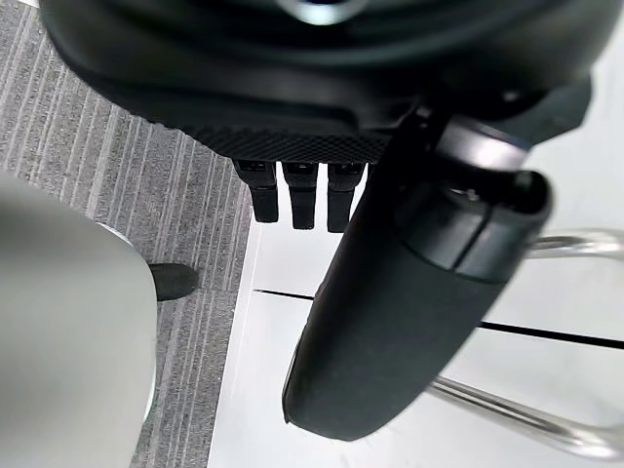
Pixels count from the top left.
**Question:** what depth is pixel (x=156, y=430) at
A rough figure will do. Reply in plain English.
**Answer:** From the lens, pixel (x=156, y=430) is about 52 centimeters away.

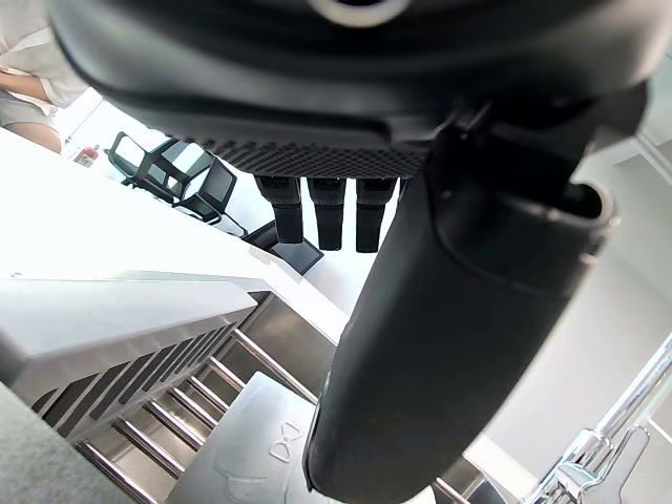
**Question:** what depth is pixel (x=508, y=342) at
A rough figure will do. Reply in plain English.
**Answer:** From the lens, pixel (x=508, y=342) is about 5 centimeters away.

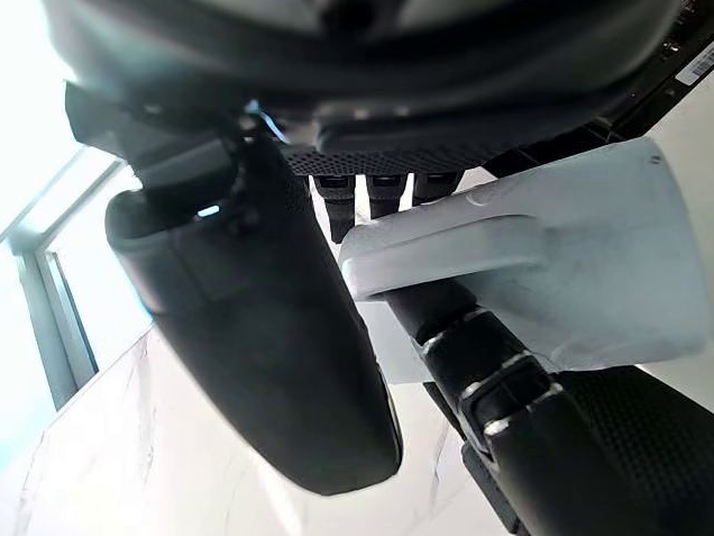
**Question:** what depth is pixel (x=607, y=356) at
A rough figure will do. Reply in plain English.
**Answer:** From the lens, pixel (x=607, y=356) is about 9 centimeters away.

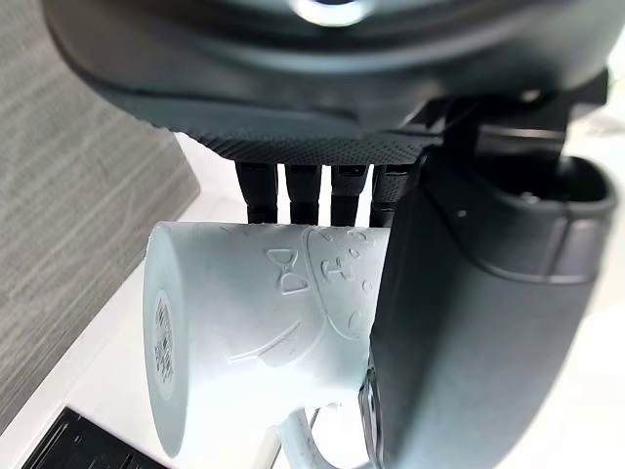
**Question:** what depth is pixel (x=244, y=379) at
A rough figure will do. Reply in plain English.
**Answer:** From the lens, pixel (x=244, y=379) is about 7 centimeters away.

